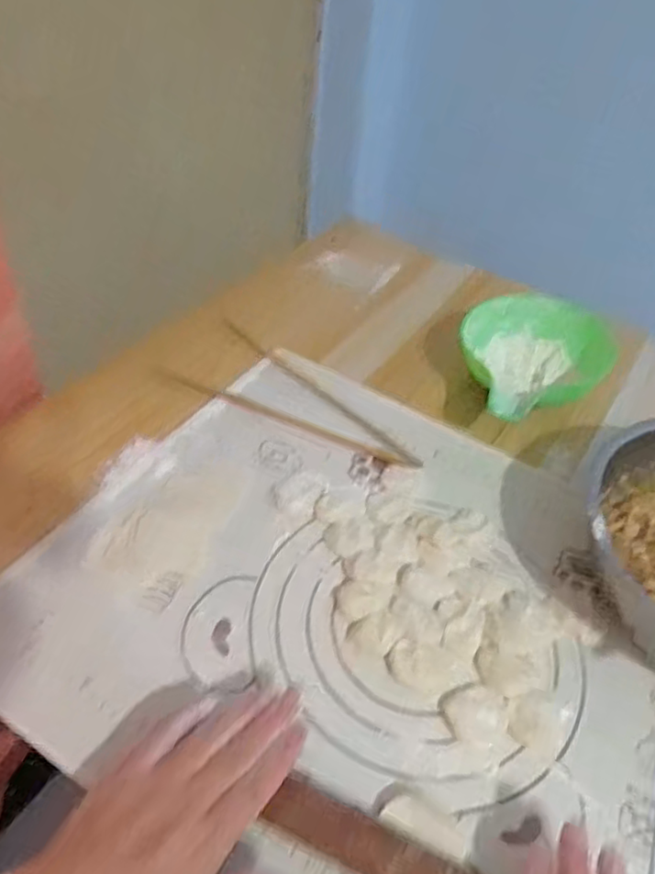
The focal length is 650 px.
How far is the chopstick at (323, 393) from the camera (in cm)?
63.1
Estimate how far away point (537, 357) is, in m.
0.616
